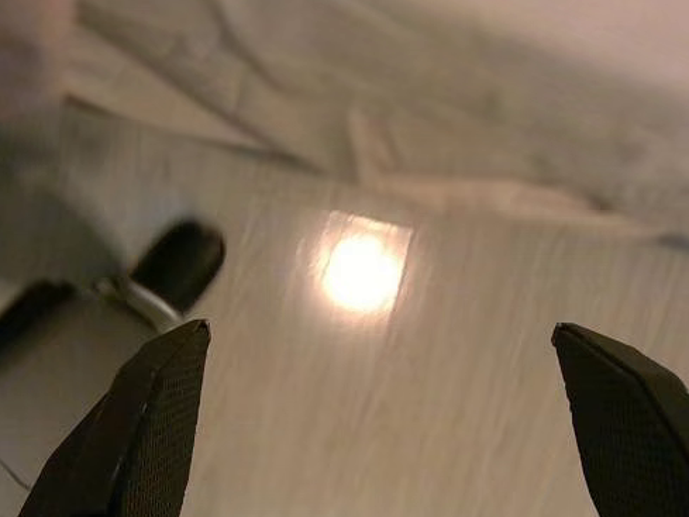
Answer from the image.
Q1. Which object lies further away from the lens, pixel 329,437 or pixel 237,45?
A1. pixel 329,437

Q2. Give me the depth of pixel 426,292. (in centimetres)
A2. 69.7 cm

Q3. What's the depth to pixel 214,83 (centimetres)?
A3. 29.5 cm

Q4. I'd like the distance from the camera to the shiny floor located at 443,405. (in centimetres)
A4. 72.6 cm

Q5. Depth estimate for pixel 81,451, please. (in centimetres)
A5. 7.2 cm

Q6. Pixel 493,68 is how far from the camera (centimetres)?
A6. 24.2 cm

Q7. Depth estimate for pixel 553,161, please. (in centimetres)
A7. 32.4 cm

Q8. In the actual world, pixel 81,451 is how far from the shiny floor located at 443,405 (centimetres)?
A8. 69.2 cm

